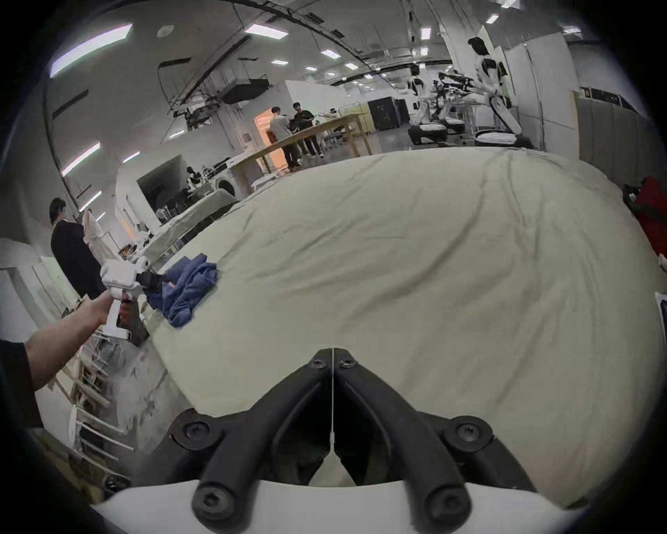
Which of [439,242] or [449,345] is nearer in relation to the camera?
[449,345]

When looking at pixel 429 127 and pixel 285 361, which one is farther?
pixel 429 127

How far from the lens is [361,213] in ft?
1.353

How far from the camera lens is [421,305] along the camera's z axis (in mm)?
200

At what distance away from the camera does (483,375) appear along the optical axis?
0.395 ft

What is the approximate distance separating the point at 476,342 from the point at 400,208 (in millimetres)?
305

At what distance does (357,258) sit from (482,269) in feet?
0.584

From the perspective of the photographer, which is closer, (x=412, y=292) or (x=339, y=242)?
(x=412, y=292)

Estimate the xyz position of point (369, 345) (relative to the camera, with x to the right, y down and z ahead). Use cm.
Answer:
(3.6, 7.8, 18.7)

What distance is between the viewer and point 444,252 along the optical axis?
24.8 cm

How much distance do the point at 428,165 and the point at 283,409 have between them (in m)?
0.729

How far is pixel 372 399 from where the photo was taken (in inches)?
2.70

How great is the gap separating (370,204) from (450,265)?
0.263 meters

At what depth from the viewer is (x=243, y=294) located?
0.323 meters

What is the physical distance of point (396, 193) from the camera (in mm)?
444

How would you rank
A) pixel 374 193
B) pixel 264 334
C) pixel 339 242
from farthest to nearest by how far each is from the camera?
pixel 374 193
pixel 339 242
pixel 264 334

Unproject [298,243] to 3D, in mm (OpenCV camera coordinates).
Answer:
(-71, -48, 396)

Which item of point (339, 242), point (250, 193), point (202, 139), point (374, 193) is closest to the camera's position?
point (339, 242)

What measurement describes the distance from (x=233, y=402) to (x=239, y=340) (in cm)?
9.0

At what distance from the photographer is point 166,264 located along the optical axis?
2.505ft

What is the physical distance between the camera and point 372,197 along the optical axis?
46.6cm

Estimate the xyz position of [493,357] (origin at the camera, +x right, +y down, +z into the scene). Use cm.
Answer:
(14.5, 8.2, 12.7)

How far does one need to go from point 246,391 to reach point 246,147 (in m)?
8.570
